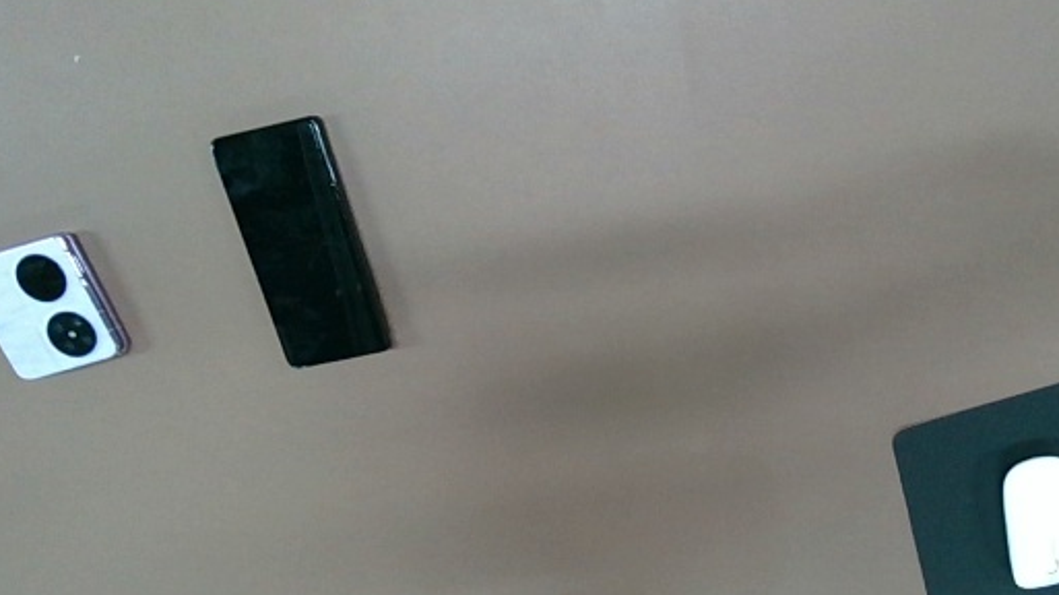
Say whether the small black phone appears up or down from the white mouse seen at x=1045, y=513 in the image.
up
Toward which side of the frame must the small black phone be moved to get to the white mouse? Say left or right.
right
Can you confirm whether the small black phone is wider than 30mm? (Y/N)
Y
